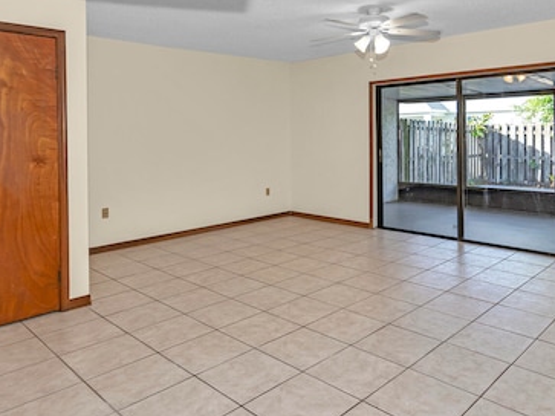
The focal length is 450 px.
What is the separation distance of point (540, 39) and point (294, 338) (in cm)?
382

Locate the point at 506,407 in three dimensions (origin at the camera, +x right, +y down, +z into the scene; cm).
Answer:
(111, 96, 216)

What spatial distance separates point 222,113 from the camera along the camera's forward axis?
6345 mm

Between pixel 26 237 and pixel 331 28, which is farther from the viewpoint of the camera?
pixel 331 28

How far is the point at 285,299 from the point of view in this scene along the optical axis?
3729 millimetres

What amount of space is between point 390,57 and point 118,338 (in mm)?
4465

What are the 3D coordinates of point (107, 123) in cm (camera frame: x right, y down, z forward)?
(-192, -100, 537)

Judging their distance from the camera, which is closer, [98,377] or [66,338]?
[98,377]

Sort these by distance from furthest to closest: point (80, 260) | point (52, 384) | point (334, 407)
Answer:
1. point (80, 260)
2. point (52, 384)
3. point (334, 407)

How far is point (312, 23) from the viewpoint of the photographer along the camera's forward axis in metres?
4.48

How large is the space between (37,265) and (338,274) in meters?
2.44

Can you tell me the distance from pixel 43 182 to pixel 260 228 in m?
3.33

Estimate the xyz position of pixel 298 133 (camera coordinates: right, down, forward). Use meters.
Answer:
(0.36, -1.19, 7.08)

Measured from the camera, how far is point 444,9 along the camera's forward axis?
3840mm

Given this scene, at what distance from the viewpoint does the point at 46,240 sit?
3.61 m

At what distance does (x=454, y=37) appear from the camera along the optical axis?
16.1ft

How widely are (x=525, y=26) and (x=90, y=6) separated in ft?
13.9

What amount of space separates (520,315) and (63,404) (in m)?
2.88

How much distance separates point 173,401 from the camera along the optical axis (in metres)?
2.44

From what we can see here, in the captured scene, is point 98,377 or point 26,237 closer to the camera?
point 98,377

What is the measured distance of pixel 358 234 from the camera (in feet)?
19.4

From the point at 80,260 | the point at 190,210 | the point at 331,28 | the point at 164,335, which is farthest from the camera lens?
the point at 190,210

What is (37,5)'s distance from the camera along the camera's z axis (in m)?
3.39
